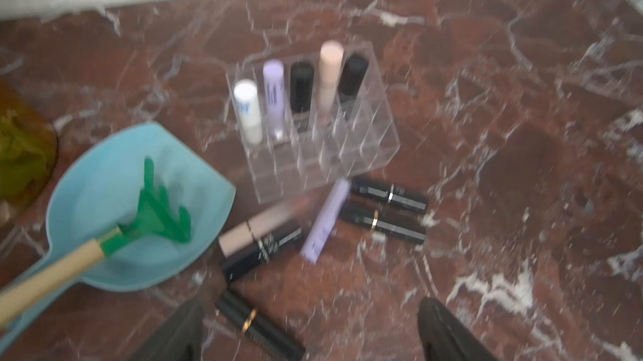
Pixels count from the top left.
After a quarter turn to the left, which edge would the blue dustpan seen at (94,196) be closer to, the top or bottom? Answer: bottom
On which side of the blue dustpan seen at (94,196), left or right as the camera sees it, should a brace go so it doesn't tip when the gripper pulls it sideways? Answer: right
